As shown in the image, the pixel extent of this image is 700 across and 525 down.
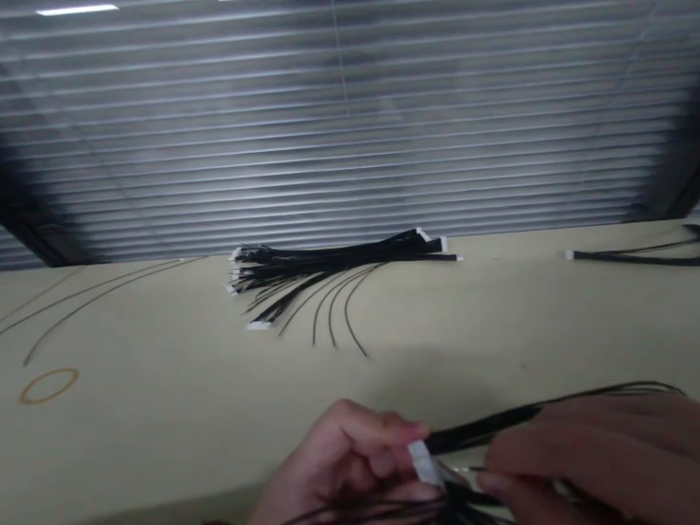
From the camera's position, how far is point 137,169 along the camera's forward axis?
1.566 feet

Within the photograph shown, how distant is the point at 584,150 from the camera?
1.515 ft

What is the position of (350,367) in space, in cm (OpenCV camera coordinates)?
(0.1, 12.9, 28.5)

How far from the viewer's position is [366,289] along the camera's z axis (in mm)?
388

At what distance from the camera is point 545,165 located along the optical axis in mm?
476

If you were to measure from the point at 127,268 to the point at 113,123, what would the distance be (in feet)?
0.93

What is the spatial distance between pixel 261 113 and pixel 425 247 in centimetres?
34.6

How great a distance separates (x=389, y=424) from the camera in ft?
0.46

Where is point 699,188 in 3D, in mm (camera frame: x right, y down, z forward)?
(555, -156, 457)

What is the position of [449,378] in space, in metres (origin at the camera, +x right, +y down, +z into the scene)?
(0.087, 0.134, 0.263)

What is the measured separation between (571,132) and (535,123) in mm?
67

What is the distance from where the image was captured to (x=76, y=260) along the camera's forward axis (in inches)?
22.77

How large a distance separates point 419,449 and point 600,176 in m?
0.62

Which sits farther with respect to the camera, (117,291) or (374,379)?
(117,291)

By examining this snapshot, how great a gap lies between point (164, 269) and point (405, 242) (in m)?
0.39

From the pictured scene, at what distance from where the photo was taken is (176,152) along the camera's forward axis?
1.493 ft

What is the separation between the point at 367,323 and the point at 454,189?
1.112 feet

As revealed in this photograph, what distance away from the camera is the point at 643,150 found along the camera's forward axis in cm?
46.9

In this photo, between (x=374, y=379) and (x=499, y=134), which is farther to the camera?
(x=499, y=134)

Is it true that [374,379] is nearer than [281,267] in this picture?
Yes

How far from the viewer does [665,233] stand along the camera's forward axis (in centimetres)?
44.5
